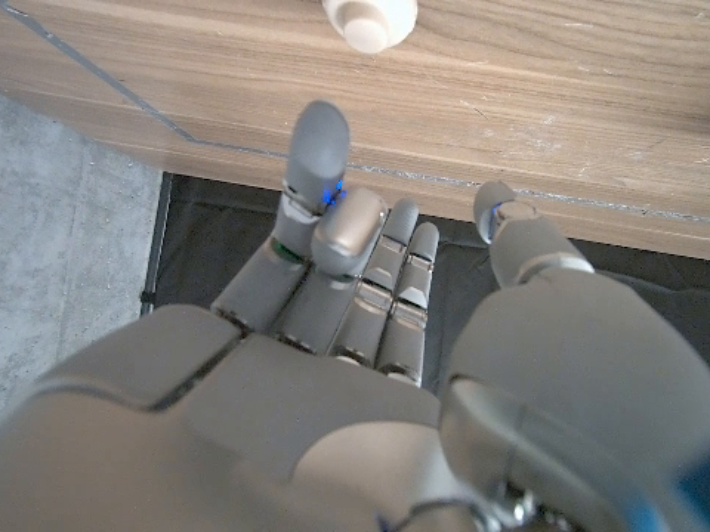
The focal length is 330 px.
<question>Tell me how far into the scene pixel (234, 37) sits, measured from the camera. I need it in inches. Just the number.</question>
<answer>10.1</answer>
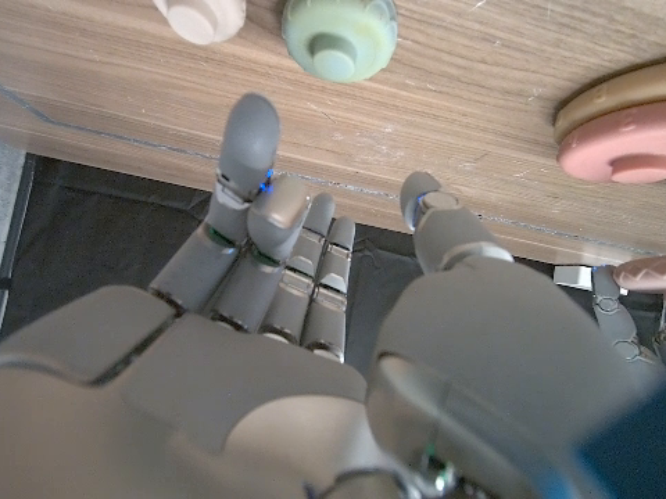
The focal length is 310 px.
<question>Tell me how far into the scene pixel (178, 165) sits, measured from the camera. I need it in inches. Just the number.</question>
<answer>20.2</answer>
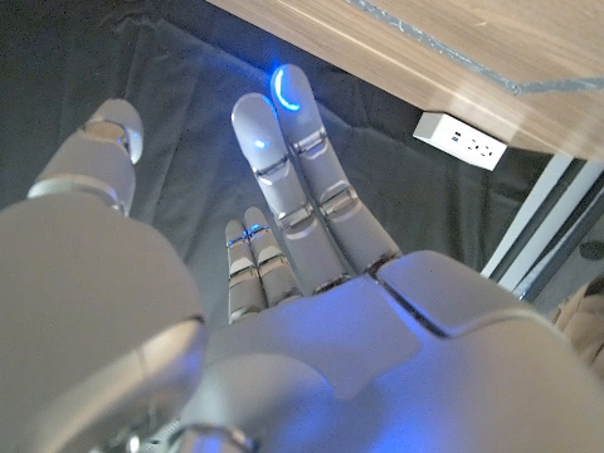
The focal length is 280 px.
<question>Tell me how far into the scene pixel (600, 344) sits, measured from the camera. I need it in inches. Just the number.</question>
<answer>45.8</answer>
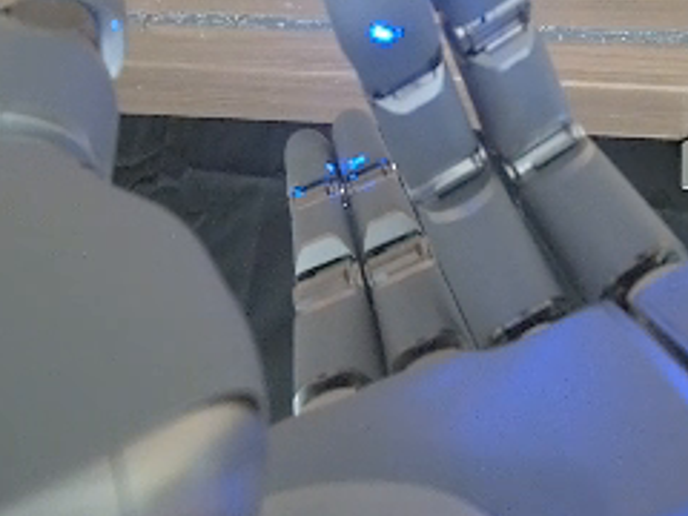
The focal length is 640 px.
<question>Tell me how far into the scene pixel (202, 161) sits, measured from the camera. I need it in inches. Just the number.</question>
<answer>25.4</answer>
